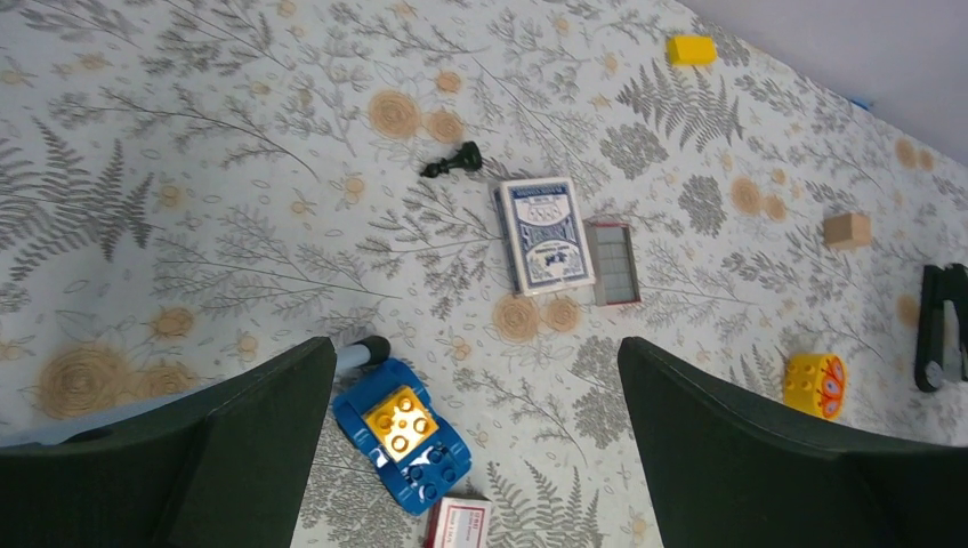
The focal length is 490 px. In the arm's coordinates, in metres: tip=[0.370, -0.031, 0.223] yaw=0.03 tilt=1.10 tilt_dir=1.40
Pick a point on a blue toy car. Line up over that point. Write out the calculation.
Blue toy car: at (401, 434)
Going straight down, the gripper lands at: (378, 357)
Gap right in the picture ~ 0.010 m
Gap up in the picture ~ -0.045 m
Picture right, in the arm's axes = (cos(yaw), sin(yaw)) = (cos(0.03), sin(0.03)) = (1.000, 0.030)
Picture up, in the arm's axes = (-sin(yaw), cos(yaw)) = (-0.030, 1.000)
Move = gap right * picture right + gap up * picture up = 0.010 * (1.000, 0.030) + (-0.045) * (-0.030, 1.000) = (0.011, -0.045) m
Target = tip + move = (0.370, -0.031) + (0.011, -0.045) = (0.381, -0.076) m
Distance to move = sqrt(0.011**2 + (-0.045)**2) = 0.046 m
Lined up to begin with (within 0.02 m)? 0.046 >= 0.02, so no
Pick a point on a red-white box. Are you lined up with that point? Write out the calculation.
Red-white box: at (458, 514)
Going straight down, the gripper lands at: (378, 357)
Gap right in the picture ~ 0.059 m
Gap up in the picture ~ -0.104 m
Picture right, in the arm's axes = (cos(yaw), sin(yaw)) = (cos(0.03), sin(0.03)) = (1.000, 0.030)
Picture up, in the arm's axes = (-sin(yaw), cos(yaw)) = (-0.030, 1.000)
Move = gap right * picture right + gap up * picture up = 0.059 * (1.000, 0.030) + (-0.104) * (-0.030, 1.000) = (0.062, -0.102) m
Target = tip + move = (0.370, -0.031) + (0.062, -0.102) = (0.432, -0.133) m
Distance to move = sqrt(0.062**2 + (-0.102)**2) = 0.119 m
Lined up (within 0.02 m)? 0.119 >= 0.02, so no
